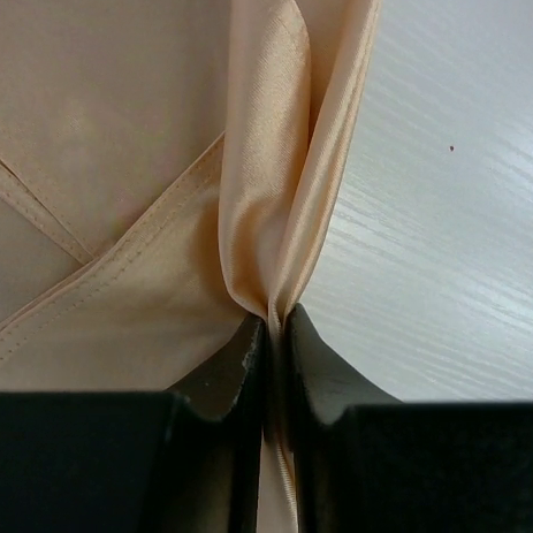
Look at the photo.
Query: How far off are the gripper fingertips from the napkin at (77,141)? Use mm.
Result: approx 83 mm
